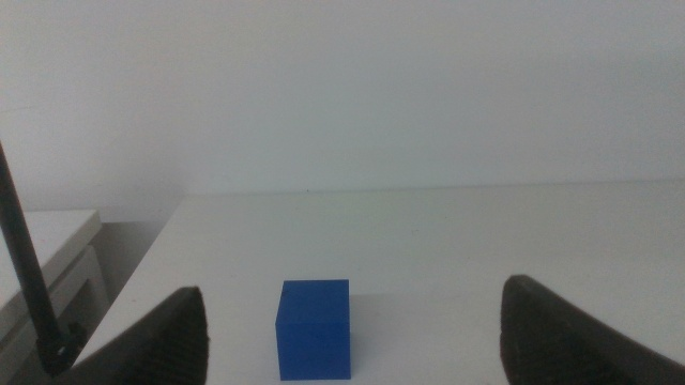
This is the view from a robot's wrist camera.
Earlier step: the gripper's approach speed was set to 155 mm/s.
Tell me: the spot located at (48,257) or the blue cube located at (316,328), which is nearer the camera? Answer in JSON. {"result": "blue cube"}
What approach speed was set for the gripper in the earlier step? The approach speed was set to 155 mm/s.
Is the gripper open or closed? The gripper is open.
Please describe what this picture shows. The picture shows a blue block on a white surface in front of a pale wall, with two dark gripper fingers in the foreground and a dark pole at the left.
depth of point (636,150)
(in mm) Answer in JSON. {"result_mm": 639}
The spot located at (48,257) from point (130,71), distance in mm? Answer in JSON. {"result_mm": 230}
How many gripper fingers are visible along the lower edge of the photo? Two gripper fingers are visible.
